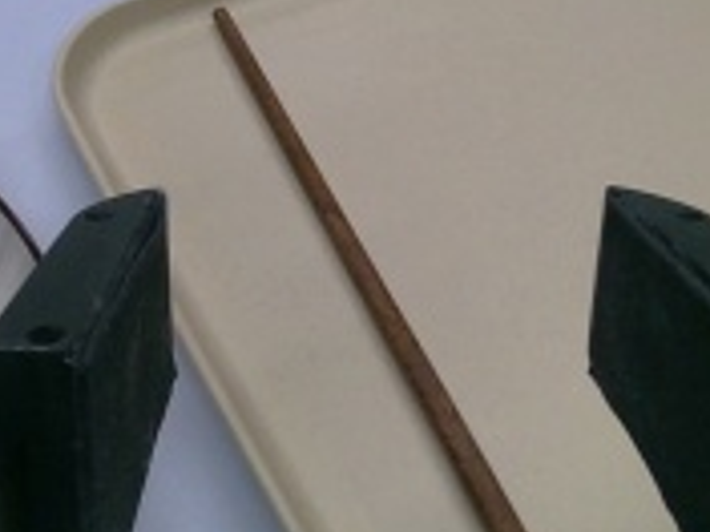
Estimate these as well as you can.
Where in the image can you see the tray chopstick? Write null for anything that's not in the picture. Answer: x=288, y=135
